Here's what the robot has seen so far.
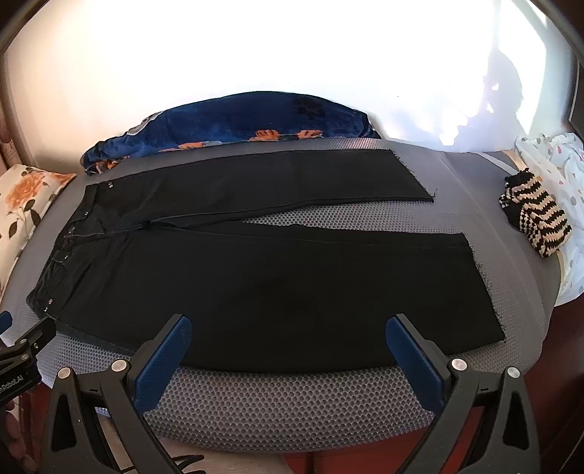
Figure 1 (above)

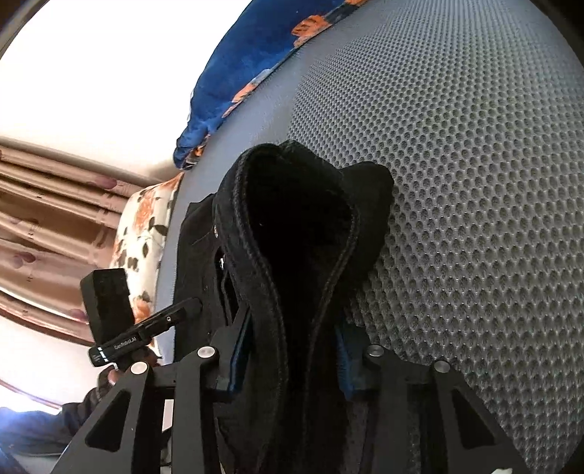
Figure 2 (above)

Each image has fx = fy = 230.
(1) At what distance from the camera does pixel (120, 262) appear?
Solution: 756 millimetres.
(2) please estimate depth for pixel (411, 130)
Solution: 110 millimetres.
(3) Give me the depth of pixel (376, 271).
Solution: 107 millimetres.
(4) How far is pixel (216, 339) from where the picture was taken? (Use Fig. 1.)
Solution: 211 millimetres.
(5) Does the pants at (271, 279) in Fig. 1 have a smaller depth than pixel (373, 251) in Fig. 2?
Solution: No.
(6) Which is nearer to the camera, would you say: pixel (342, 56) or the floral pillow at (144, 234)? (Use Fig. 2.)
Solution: Pixel (342, 56).
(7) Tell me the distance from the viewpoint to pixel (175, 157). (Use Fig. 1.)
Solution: 489 millimetres.
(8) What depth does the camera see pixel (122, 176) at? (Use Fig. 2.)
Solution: 957 millimetres.
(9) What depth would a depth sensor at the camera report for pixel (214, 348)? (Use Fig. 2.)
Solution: 75 millimetres.
